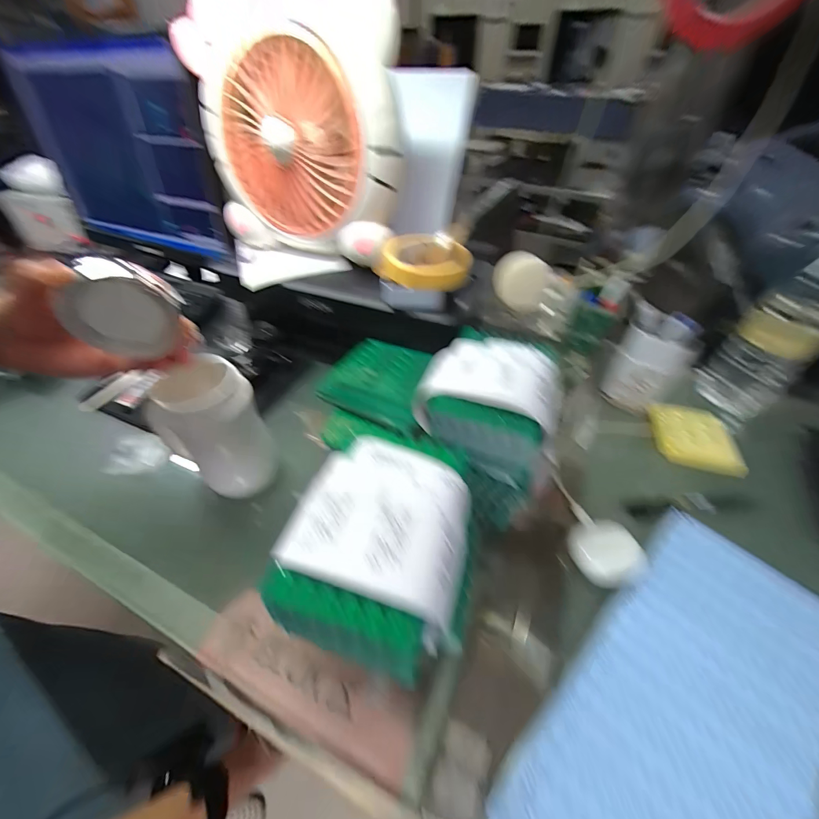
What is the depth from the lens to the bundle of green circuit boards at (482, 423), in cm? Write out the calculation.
Edges: (486, 336), (487, 526)
Physical span across the line of sight ≈ 18.5 cm
Apparent span = √((487 - 486)² + (526 - 336)²) = 190 px
Focal length ≈ 350 px
Distance from the camera = focal length · physical span / apparent span = 350 · 18.5 / 190 = 34.1 cm
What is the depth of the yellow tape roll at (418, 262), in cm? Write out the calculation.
Edges: (378, 257), (472, 264)
Physical span across the line of sight ≈ 11.3 cm
Apparent span = √((472 - 378)² + (264 - 257)²) = 94 px
Distance from the camera = focal length · physical span / apparent span = 350 · 11.3 / 94 = 42.1 cm
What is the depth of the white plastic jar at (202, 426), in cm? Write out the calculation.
Edges: (165, 372), (273, 480)
Physical span across the line of sight ≈ 15.1 cm
Apparent span = √((273 - 165)² + (480 - 372)²) = 153 px
Distance from the camera = focal length · physical span / apparent span = 350 · 15.1 / 153 = 34.5 cm
